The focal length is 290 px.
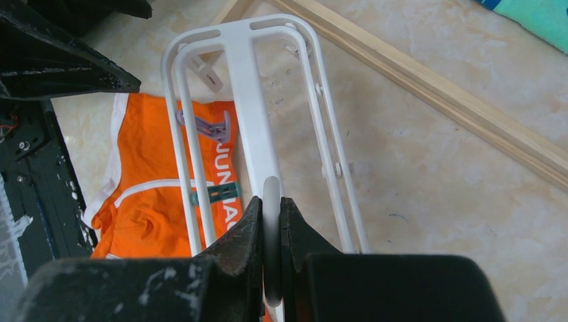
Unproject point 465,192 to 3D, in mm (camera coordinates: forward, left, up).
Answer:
(289, -183, -29)

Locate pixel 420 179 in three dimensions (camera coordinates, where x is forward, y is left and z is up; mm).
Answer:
(301, -142, -17)

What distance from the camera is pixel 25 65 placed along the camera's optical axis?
186mm

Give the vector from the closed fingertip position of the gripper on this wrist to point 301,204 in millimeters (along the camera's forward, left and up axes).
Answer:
(180, -23, -27)

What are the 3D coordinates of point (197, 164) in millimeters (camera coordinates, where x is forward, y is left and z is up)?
(229, 69, -1)

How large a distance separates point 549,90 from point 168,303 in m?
0.380

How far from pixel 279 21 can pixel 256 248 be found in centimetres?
22.2

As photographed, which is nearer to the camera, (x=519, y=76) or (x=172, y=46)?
(x=172, y=46)

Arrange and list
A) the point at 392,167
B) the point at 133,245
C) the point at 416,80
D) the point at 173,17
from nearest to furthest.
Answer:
the point at 416,80
the point at 392,167
the point at 133,245
the point at 173,17

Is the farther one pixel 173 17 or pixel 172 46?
pixel 173 17

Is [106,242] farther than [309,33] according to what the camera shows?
Yes

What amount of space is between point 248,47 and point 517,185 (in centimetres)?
28.5

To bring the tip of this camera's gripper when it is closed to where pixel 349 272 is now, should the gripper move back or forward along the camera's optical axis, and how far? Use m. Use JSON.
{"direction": "back", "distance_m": 0.116}

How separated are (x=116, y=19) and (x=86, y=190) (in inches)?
10.13

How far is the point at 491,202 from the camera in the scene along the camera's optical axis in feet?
0.926

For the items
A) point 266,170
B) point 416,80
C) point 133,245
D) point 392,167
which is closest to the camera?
point 266,170

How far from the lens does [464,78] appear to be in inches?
11.88

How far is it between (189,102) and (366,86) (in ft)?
0.642

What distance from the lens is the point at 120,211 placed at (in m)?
0.371

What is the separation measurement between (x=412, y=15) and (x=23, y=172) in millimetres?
579

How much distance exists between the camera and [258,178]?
0.224 meters

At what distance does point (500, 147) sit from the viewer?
278mm

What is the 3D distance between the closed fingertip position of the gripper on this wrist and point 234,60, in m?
0.146

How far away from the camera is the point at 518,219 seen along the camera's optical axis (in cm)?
27.5

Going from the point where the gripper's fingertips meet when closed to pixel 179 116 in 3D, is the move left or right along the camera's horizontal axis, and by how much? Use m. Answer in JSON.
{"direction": "left", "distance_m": 0.083}

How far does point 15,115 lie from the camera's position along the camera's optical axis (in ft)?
1.446

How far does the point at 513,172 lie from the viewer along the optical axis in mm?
281
